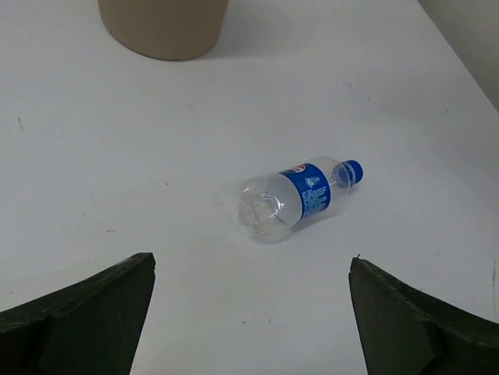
Looking at this photo directly, which side of the picture is the blue cap at 353,166 on, right or left?
Answer:
right
In which direction, leftward or rightward from the camera, would a sideways sweep of the bottle at 275,202 bring it into contact with the blue cap at 353,166?
Answer:
rightward
